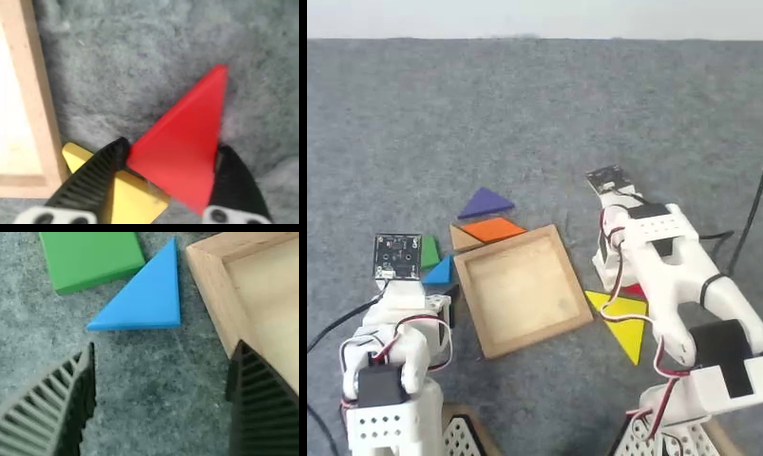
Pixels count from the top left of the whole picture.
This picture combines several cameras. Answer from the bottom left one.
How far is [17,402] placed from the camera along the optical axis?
9.6 cm

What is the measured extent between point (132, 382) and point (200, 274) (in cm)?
4.4

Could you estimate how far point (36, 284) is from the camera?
5.49 inches

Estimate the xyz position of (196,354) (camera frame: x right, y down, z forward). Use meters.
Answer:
(0.016, 0.003, 0.143)

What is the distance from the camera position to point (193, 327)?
144 mm

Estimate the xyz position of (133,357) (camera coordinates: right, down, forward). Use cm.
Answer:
(-0.6, 0.5, 14.0)

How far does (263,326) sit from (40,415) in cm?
8.7

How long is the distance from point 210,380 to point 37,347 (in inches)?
2.32

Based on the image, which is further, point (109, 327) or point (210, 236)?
point (210, 236)

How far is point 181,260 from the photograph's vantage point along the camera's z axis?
0.480ft

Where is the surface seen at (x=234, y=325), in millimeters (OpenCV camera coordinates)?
(29, -7, 142)

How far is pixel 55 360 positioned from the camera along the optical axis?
13.7 cm

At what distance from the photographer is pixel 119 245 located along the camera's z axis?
0.137m

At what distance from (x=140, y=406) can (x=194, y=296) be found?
0.042 metres

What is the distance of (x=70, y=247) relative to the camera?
136 millimetres

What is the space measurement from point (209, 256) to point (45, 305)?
59mm

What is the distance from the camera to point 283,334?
14.8 centimetres

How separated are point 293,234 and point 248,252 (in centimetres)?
1.8

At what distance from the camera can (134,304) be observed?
0.130m
